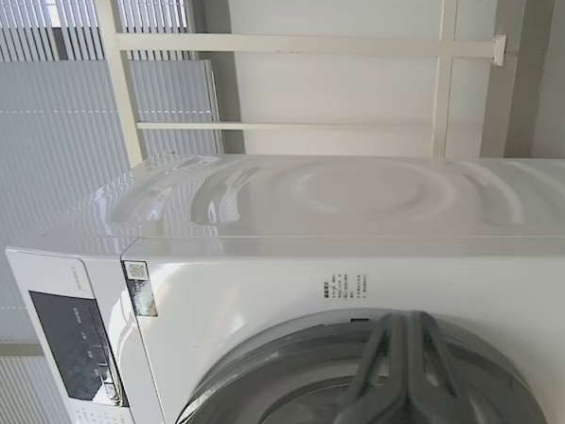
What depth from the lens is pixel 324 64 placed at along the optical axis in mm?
1129

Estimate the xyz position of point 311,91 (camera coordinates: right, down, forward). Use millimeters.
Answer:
(73, -287, 1153)

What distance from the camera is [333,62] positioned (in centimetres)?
112.4

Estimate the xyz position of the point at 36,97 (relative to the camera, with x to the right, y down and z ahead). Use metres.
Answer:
(-0.558, -0.261, 1.252)

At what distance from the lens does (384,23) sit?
1.083 metres

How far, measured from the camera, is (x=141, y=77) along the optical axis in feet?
3.828

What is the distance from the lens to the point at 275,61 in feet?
3.765

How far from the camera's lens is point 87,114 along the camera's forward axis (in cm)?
124.8

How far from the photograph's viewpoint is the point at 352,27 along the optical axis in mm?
1099

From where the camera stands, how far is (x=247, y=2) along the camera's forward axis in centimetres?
111.4

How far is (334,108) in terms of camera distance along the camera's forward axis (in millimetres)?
1154
